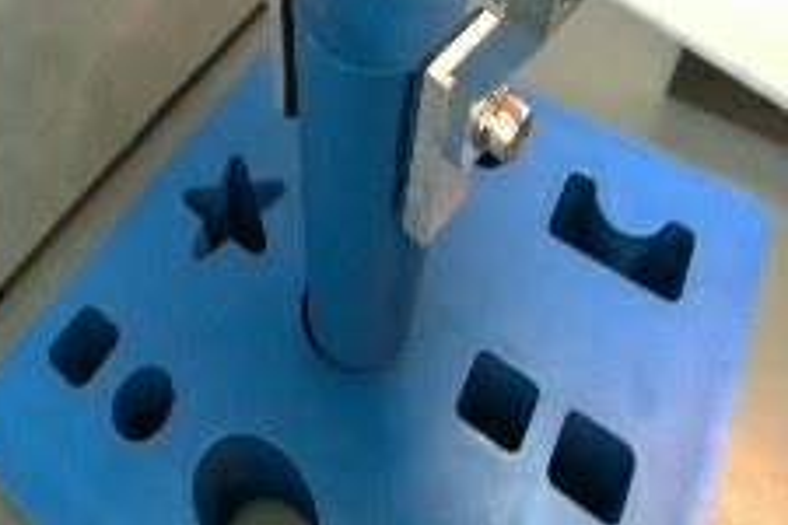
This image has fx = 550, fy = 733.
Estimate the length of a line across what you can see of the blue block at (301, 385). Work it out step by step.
Actual size ≈ 25.1 cm
Opposite edges: (11, 347), (722, 441)
Size in pixels = sqrt((722 - 11)^2 + (441 - 347)^2) = 717 px
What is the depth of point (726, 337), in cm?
19.0
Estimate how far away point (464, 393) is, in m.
0.197
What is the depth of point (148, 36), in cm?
35.5
